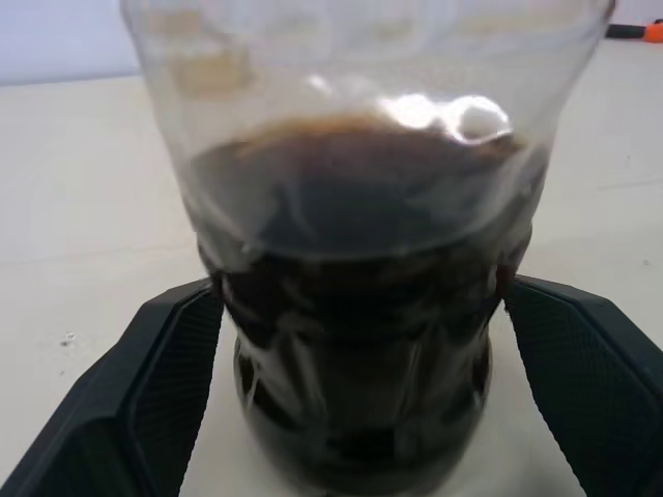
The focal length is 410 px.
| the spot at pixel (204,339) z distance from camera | 81 mm |
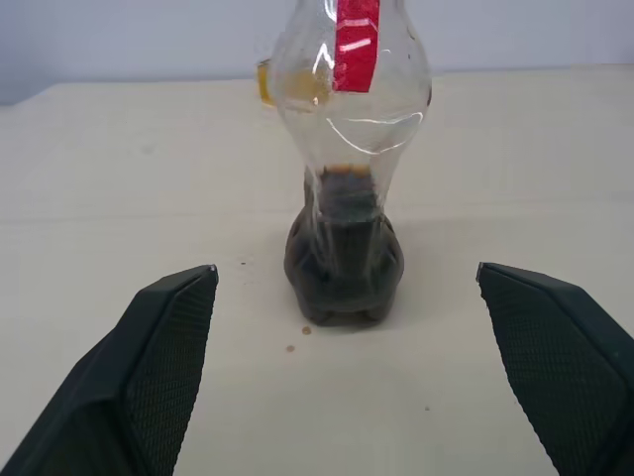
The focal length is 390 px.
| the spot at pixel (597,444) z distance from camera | 62 mm |
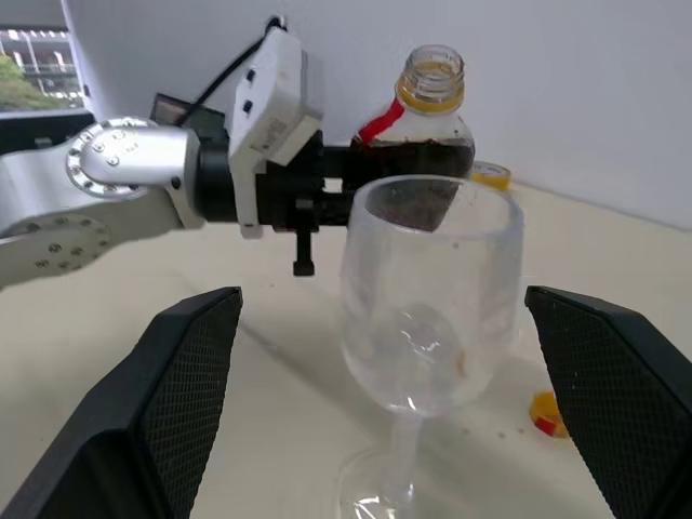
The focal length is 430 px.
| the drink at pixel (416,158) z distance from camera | 218 mm |
